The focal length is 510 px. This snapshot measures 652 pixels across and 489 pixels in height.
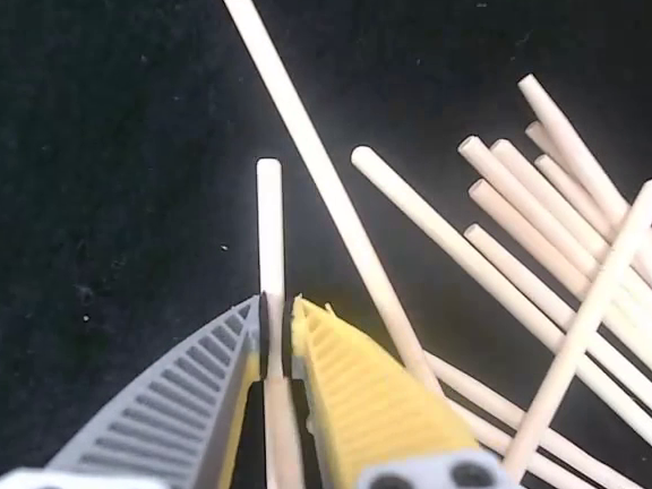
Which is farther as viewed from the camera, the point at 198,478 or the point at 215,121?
the point at 215,121

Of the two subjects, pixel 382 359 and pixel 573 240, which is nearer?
pixel 382 359

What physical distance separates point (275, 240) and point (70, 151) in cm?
5.3

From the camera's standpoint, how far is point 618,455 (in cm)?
14.9

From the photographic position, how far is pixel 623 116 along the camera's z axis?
0.474ft

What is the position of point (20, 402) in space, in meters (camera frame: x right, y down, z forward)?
(-0.073, 0.038, 0.123)

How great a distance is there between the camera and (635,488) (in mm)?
148

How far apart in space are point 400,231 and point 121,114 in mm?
75

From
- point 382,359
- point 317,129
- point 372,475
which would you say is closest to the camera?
point 372,475

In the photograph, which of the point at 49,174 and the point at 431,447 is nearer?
the point at 431,447

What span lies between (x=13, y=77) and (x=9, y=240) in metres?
0.038

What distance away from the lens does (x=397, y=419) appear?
9.2 centimetres

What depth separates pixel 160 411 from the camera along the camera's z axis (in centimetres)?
9.0

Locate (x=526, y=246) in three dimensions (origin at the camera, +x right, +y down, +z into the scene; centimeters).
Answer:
(5.5, 0.0, 14.1)

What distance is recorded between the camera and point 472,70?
0.448 ft

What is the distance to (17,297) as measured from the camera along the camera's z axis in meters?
0.122

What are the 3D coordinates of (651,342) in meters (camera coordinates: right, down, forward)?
(0.093, 0.028, 0.148)

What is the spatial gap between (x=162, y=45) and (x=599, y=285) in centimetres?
12.9

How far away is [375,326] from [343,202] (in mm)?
34

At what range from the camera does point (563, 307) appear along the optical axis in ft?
0.467

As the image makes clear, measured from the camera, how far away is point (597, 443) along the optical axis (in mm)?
148

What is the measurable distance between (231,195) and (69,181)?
0.124 ft

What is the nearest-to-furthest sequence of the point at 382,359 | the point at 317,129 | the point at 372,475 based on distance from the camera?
the point at 372,475
the point at 382,359
the point at 317,129
